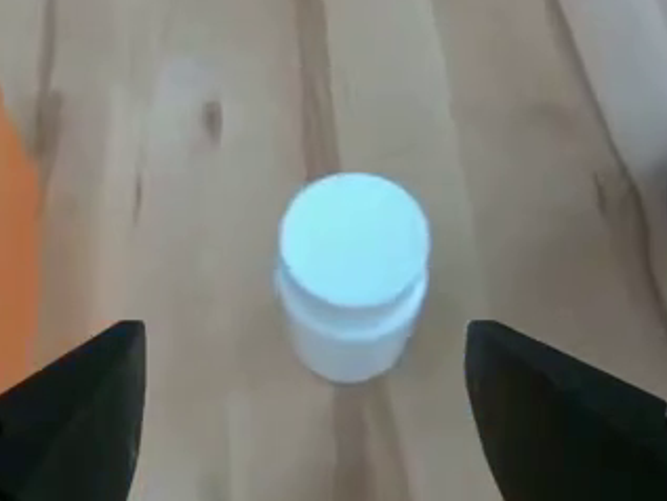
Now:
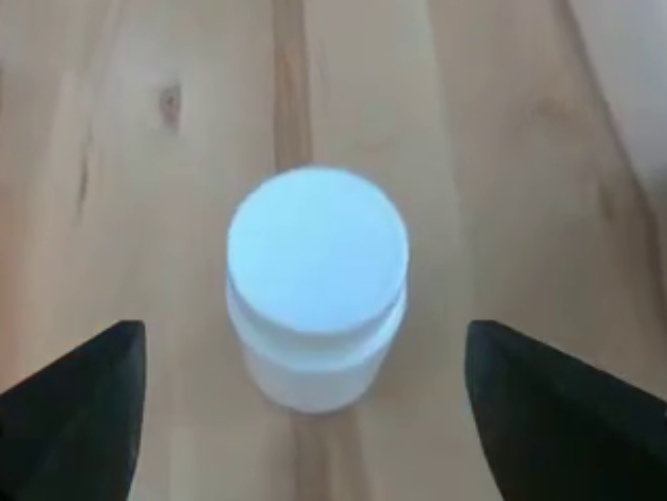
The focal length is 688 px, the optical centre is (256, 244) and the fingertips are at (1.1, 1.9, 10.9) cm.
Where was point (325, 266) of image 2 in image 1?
[361, 255]
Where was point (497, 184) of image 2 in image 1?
[503, 180]
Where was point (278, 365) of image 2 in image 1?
[325, 340]
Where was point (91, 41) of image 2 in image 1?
[138, 66]
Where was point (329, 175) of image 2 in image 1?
[361, 180]
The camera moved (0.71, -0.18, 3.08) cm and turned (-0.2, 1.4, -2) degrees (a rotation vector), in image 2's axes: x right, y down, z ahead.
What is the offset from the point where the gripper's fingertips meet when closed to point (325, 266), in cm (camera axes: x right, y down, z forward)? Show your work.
Same point in image 1: (361, 255)
Lens distortion: small
With the camera's turn undone = (361, 255) rotated by (0.2, -1.4, 2) degrees = (343, 256)
Parallax in x = 343 − 325 = 18 px
Pixels from centre = 343 − 256 = 87 px
Depth = (focal length × move right − pixels from centre × move ahead) / parallax = (688 × 0.71 − 87 × 3.08) / 18 = (488.48 − 267.96) / 18 = 220.52 / 18 = 12.3 cm
Right of the camera = (x − centre x) × depth / focal length = (325 − 256) × 12.3 / 688 = 1.2 cm
Down from the camera = (y − centre y) × depth / focal length = (266 − 244) × 12.3 / 688 = 0.4 cm
Offset = (right, down, depth) − fingertips = (1.2, 0.4, 12.3) − (1.1, 1.9, 10.9) = (0.1, -1.5, 1.4) cm
Is that point where the fingertips would close? no
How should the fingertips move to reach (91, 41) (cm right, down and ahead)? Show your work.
Same point in image 1: (138, 66)
Lens distortion: small
With the camera's turn undone = (138, 66) rotated by (0.2, -1.4, 2) degrees = (127, 58)
Parallax in x = 127 − 91 = 36 px
Pixels from centre = 127 − 256 = -129 px
Depth = (focal length × move right − pixels from centre × move ahead) / parallax = (688 × 0.71 − (-129) × 3.08) / 36 = (488.48 − (-397.32)) / 36 = 885.8 / 36 = 24.6 cm
Right of the camera = (x − centre x) × depth / focal length = (91 − 256) × 24.6 / 688 = -5.9 cm
Down from the camera = (y − centre y) × depth / focal length = (41 − 244) × 24.6 / 688 = -7.3 cm
Offset = (right, down, depth) − fingertips = (-5.9, -7.3, 24.6) − (1.1, 1.9, 10.9) = (-7.0, -9.2, 13.7) cm
Is that point where the fingertips would close? no
